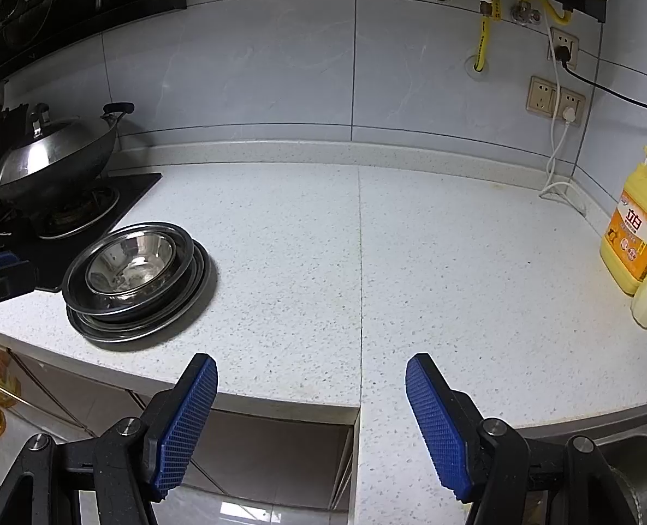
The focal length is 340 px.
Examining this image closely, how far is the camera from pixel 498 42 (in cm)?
51.2

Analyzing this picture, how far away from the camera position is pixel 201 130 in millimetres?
694

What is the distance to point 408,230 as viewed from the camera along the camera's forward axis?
512mm

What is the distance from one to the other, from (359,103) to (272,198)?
27.8 cm

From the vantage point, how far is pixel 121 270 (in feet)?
1.32

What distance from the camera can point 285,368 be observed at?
0.32 metres

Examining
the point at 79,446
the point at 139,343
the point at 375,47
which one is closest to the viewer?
the point at 79,446

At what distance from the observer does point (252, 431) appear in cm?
40.6

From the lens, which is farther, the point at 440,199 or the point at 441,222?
the point at 440,199

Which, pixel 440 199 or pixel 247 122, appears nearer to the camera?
pixel 440 199

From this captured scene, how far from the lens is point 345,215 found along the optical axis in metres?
0.55

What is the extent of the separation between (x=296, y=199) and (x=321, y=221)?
84mm

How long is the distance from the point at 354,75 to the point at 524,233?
1.461ft

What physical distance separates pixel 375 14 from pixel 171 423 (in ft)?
2.30

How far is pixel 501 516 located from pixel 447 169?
736 mm

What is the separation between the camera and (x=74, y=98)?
24.50 inches

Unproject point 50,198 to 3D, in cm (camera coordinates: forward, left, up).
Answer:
(43.8, 47.6, 11.9)

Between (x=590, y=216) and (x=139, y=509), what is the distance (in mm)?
854

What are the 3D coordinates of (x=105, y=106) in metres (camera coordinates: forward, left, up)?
(0.606, 0.507, 0.375)

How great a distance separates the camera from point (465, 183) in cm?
66.6

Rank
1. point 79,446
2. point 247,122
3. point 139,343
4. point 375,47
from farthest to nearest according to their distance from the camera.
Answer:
point 247,122 → point 375,47 → point 139,343 → point 79,446

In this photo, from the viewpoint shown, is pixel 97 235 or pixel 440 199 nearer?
pixel 97 235

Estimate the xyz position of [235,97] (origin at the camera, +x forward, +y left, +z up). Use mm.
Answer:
(644, 186, 358)
